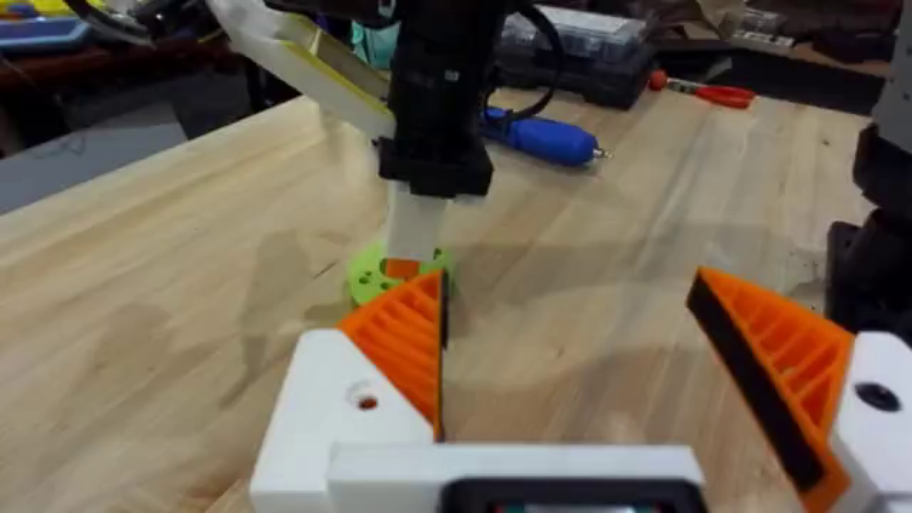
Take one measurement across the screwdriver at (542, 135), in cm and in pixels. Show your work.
Actual size ~ 4.3 cm
Opposite edges: (538, 156), (546, 120)
Size in pixels = sqrt((546 - 538)**2 + (156 - 120)**2) = 37 px
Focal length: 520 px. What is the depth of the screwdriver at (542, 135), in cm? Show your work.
Distance = focal length * actual size / size in pixels = 520 * 4.3 / 37 = 60.4 cm
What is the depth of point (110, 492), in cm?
29.0
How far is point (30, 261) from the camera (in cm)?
45.1
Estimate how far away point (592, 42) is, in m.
0.769
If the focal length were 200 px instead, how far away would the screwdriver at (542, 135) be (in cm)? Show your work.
Distance = focal length * actual size / size in pixels = 200 * 4.3 / 37 = 23.2 cm
